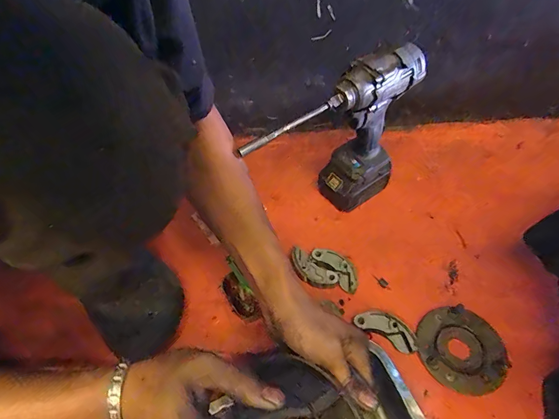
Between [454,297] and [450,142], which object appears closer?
[454,297]

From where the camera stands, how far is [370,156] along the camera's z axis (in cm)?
56.3

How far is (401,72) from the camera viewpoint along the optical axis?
42.7 centimetres

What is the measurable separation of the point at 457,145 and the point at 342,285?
402 millimetres

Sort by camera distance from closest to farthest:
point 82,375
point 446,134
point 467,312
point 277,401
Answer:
point 277,401 < point 82,375 < point 467,312 < point 446,134

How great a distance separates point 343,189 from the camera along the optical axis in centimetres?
55.9

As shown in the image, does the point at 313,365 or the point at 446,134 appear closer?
the point at 313,365

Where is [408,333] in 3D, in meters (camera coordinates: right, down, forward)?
(0.172, 0.165, 0.444)

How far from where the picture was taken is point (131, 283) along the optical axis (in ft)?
1.525

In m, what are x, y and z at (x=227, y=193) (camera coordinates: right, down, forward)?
(-0.056, -0.017, 0.356)

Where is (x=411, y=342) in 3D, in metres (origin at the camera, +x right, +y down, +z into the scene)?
(0.174, 0.175, 0.439)

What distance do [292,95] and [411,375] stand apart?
19.56 inches

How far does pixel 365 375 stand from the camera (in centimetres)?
29.2

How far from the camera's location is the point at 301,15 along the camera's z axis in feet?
1.722

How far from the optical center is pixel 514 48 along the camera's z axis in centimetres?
59.3

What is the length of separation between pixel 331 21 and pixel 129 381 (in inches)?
21.50

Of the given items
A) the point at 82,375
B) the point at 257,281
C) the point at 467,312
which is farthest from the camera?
the point at 467,312

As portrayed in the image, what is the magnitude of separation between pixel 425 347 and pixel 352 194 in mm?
246

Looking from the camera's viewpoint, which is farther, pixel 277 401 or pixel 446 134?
pixel 446 134

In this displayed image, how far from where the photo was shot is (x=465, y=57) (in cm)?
63.7

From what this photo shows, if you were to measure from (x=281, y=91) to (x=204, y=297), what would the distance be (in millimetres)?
391

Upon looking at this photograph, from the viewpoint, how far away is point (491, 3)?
52.3 cm

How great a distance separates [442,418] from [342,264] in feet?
0.733
